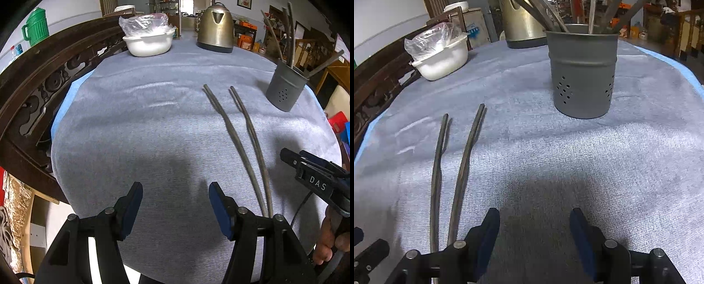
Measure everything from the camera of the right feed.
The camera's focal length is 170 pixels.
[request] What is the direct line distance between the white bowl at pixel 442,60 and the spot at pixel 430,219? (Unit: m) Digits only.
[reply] 0.40
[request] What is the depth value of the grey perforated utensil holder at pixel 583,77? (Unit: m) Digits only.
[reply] 0.15
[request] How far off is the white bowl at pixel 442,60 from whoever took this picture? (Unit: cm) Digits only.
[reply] 37
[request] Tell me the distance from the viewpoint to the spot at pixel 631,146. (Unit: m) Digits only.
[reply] 0.15
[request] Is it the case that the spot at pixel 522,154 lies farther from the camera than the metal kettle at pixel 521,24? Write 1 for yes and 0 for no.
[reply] 0
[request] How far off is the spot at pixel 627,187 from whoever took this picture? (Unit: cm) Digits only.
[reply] 12
